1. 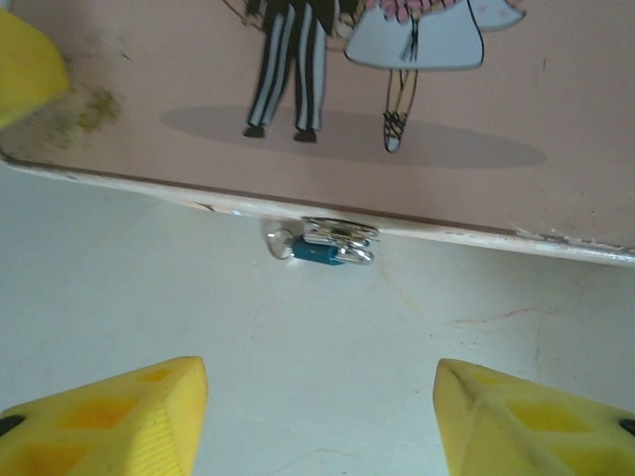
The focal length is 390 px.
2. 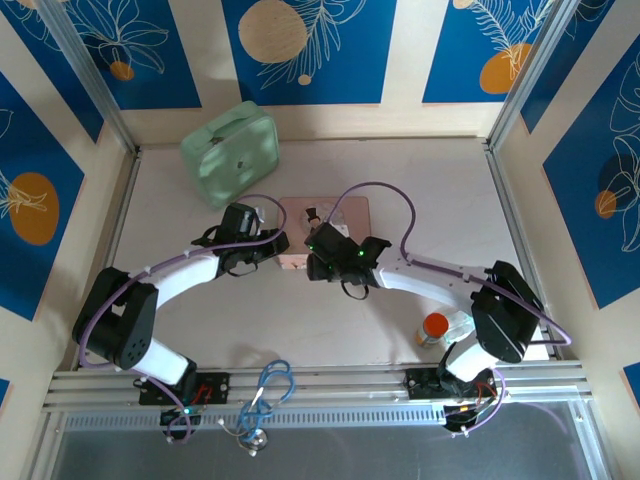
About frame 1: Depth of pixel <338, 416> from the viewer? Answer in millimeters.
Roughly 187 mm from the viewpoint.
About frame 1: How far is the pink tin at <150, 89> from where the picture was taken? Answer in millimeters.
The camera is 119 mm from the pink tin at <150, 89>.
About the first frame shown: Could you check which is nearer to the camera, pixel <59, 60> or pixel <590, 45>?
Pixel <590, 45>, I think.
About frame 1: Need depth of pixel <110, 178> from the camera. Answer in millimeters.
123 mm.
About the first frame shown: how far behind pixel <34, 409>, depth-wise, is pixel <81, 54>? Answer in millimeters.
Roughly 59 mm farther from the camera.
